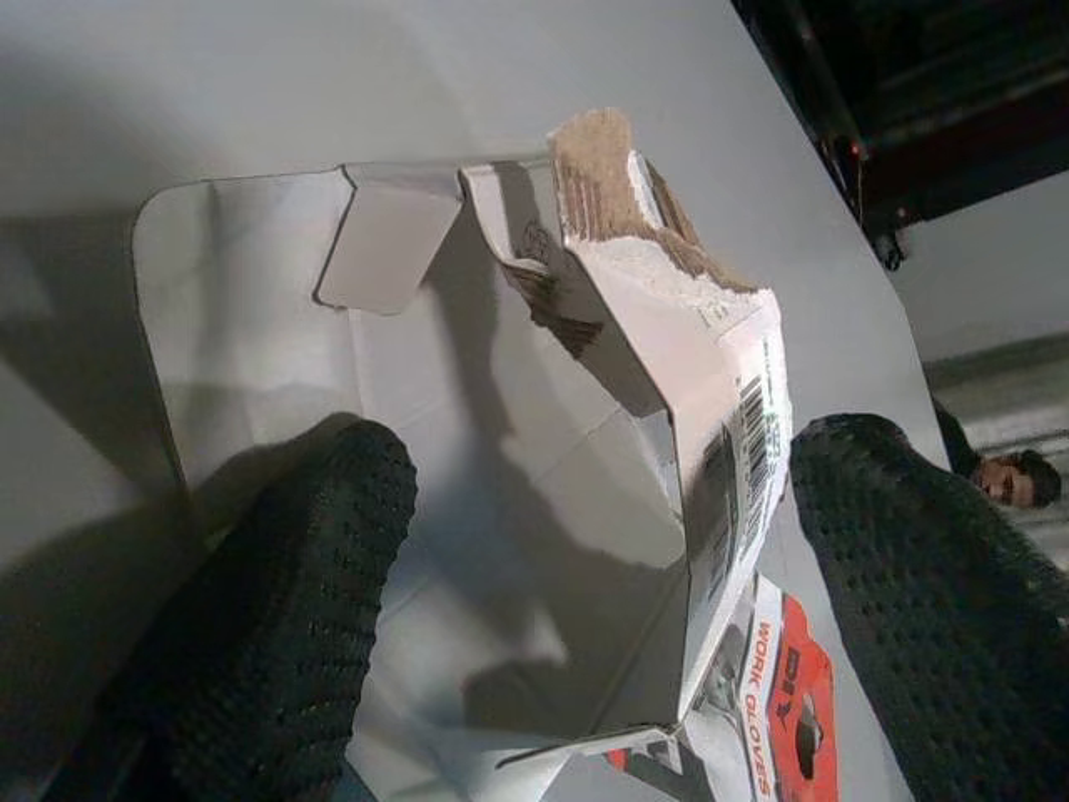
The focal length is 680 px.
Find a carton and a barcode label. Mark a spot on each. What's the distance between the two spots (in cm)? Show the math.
Carton: at (465, 304), depth ≈ 13.1 cm
Barcode label: at (755, 438), depth ≈ 11.5 cm
Offset across the image ≈ 5.7 cm
Depth offset = 13.1 - 11.5 = 1.6 cm
Straight-line distance = √(offset across the image² + depth offset²) = √(5.7² + 1.6²) = 5.9 cm
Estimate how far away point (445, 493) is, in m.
0.120
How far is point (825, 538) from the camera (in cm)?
9.0
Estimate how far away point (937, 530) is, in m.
0.069
